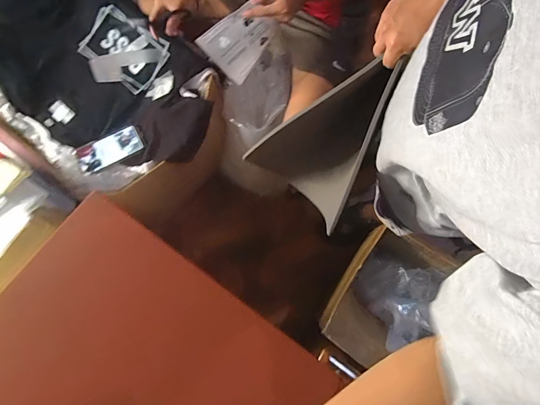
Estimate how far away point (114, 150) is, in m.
0.90
